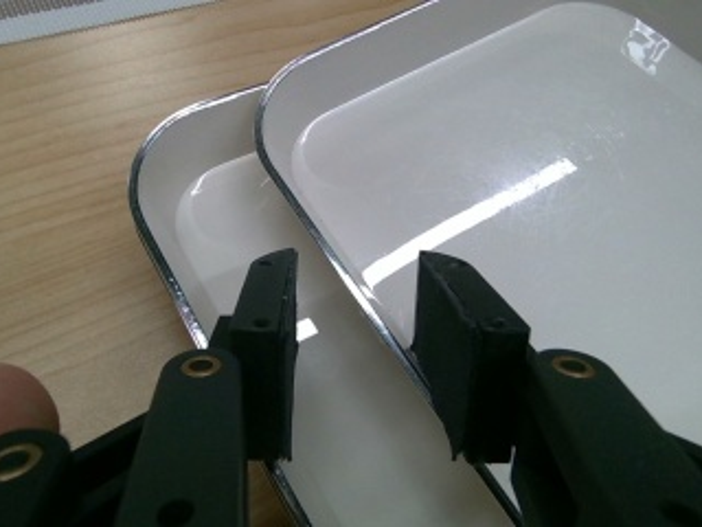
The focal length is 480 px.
### Can you tell how far the point at (681, 348) is from the camera in centimetres?
13.3 centimeters

### Out of the point at (152, 348) and the point at (567, 88), which is closer in?
The point at (152, 348)

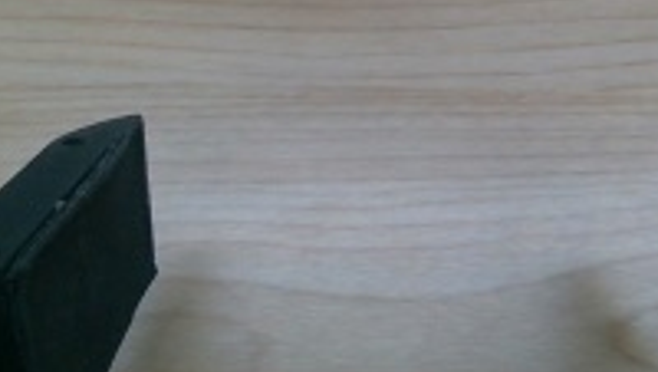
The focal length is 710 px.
### Can you tell how far the point at (261, 241) is from the camera in centimetres?
11.8 centimeters

